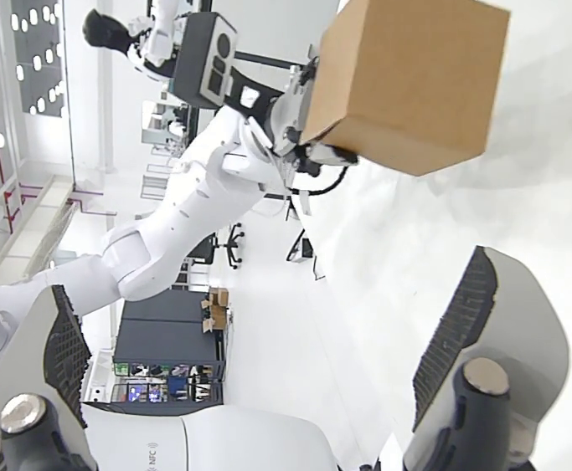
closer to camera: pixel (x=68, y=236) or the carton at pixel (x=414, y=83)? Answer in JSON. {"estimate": "carton at pixel (x=414, y=83)"}
